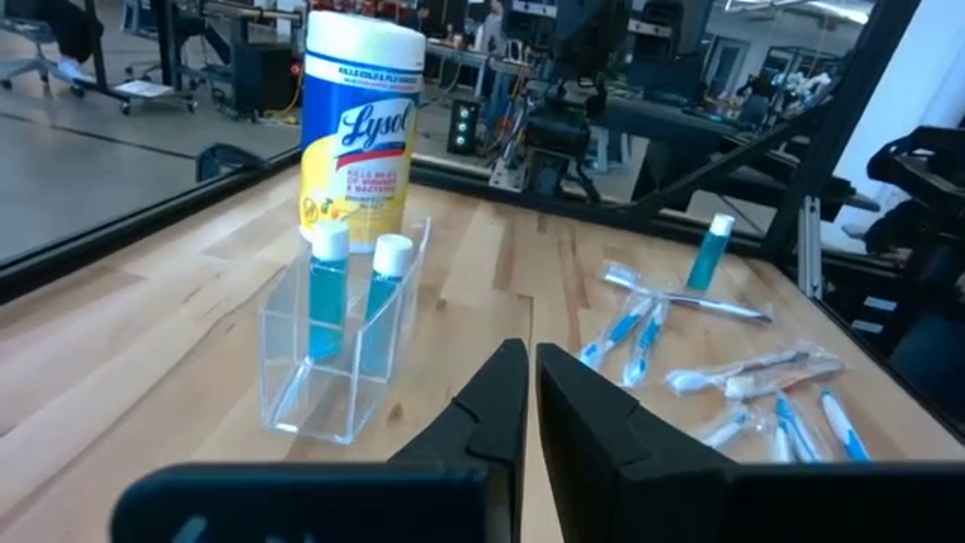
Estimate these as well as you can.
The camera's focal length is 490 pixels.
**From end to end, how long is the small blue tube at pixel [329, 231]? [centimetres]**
I'd say 8.9 centimeters.

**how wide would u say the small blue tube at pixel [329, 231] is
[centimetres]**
About 2.4 centimeters across.

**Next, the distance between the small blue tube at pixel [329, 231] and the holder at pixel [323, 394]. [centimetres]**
Close to 10.5 centimeters.

